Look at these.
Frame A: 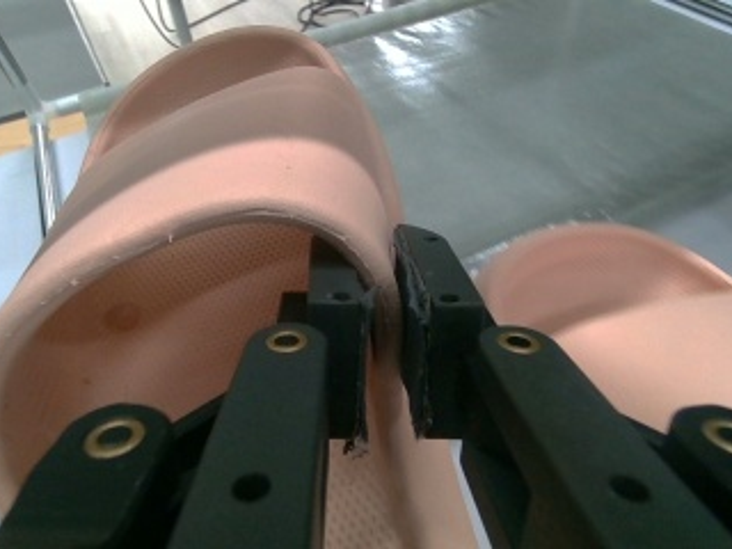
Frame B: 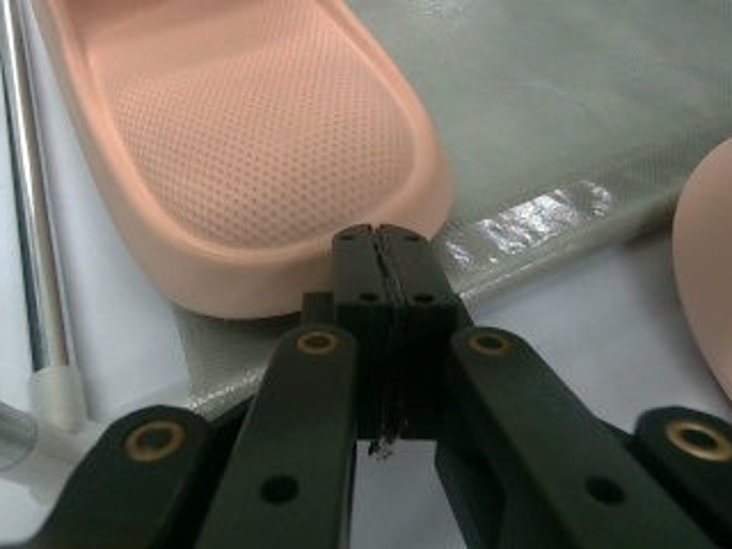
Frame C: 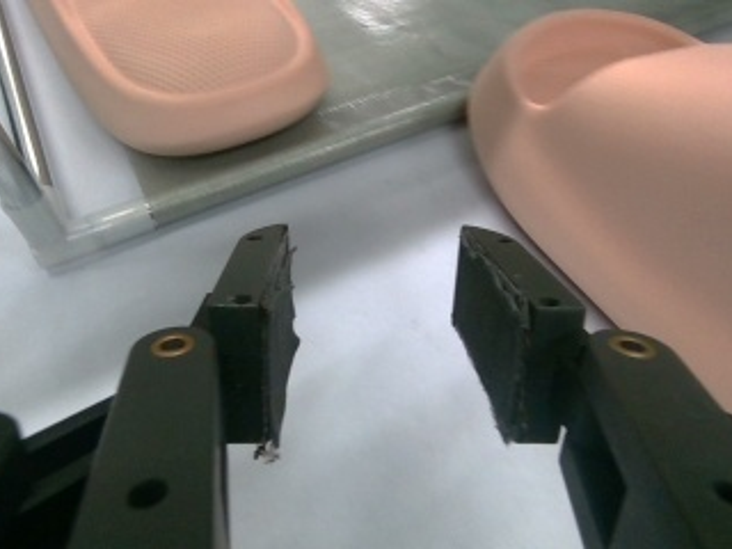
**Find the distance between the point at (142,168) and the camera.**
around 0.169 meters

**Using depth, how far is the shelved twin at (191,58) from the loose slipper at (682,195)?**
around 0.146 meters

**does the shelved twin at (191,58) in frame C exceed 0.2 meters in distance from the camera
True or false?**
false

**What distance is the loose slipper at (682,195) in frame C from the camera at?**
around 0.122 meters

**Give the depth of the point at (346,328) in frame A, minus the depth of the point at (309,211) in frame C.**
-0.092 meters

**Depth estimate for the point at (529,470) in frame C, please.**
around 0.131 meters

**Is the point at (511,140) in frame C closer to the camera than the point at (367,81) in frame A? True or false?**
true

